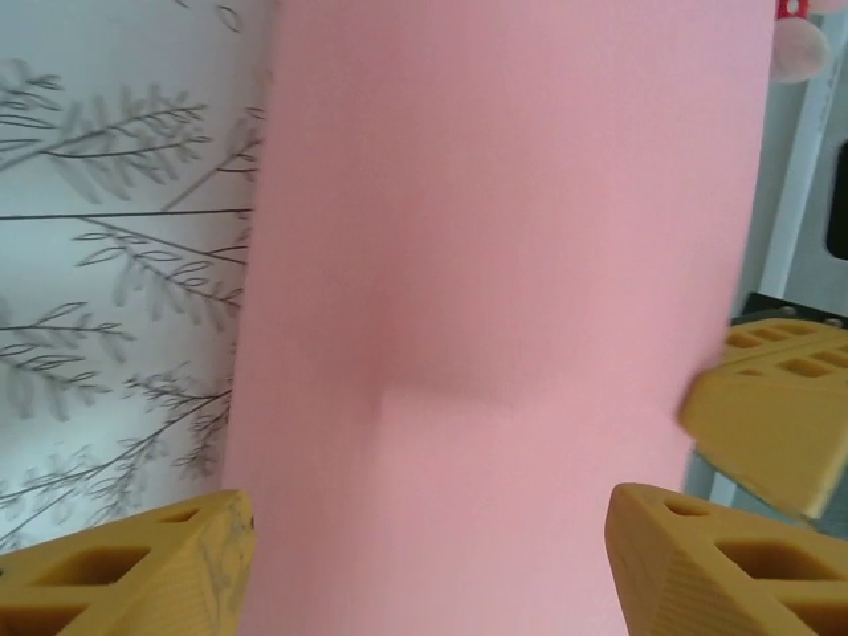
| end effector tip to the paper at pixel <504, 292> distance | 5 cm |
